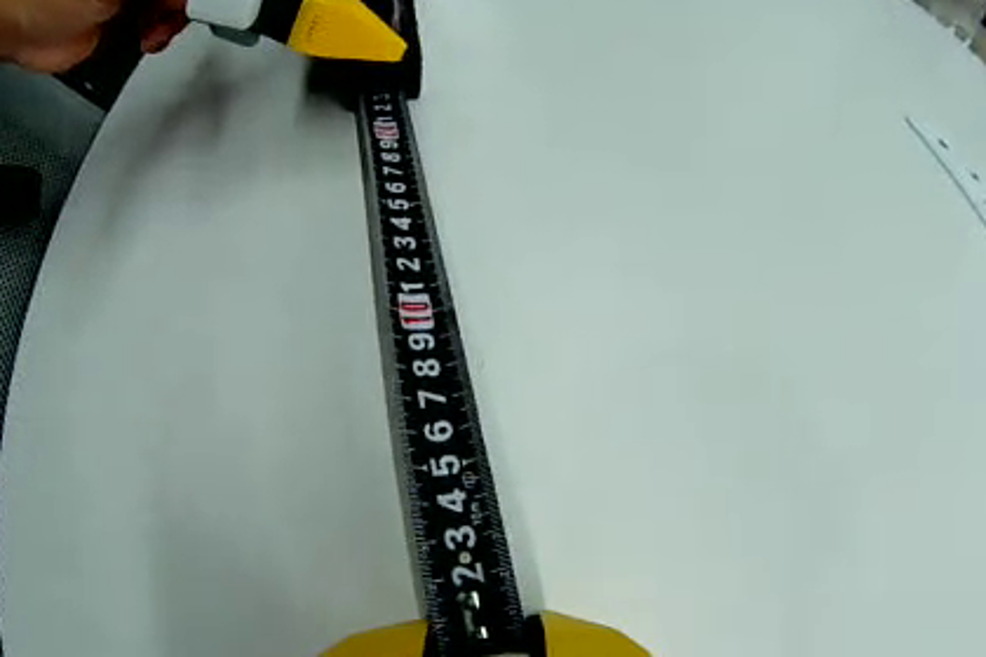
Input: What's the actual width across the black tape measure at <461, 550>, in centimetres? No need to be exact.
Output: 2
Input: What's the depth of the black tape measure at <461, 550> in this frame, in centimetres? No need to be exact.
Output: 11
